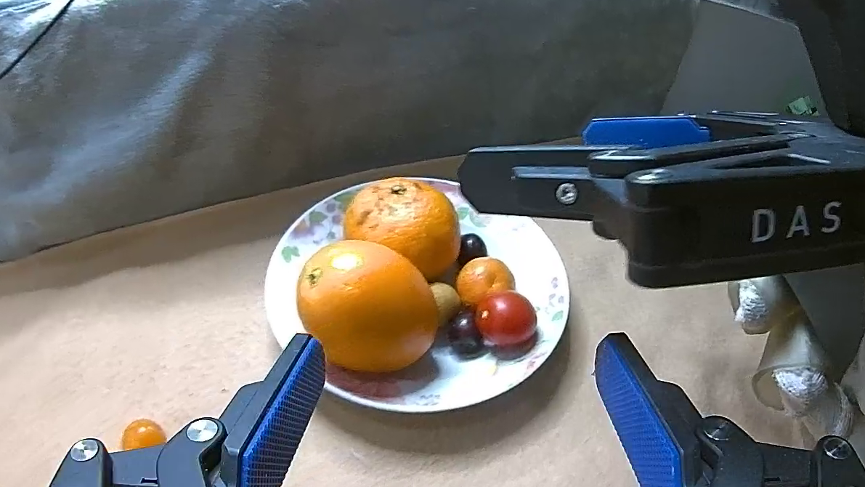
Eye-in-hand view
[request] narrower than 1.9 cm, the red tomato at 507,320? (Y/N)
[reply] N
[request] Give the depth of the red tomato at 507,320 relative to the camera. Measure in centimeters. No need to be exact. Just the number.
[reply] 23
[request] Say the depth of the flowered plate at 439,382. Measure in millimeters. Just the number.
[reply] 220
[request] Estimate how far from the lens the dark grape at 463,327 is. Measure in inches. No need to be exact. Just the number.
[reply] 10
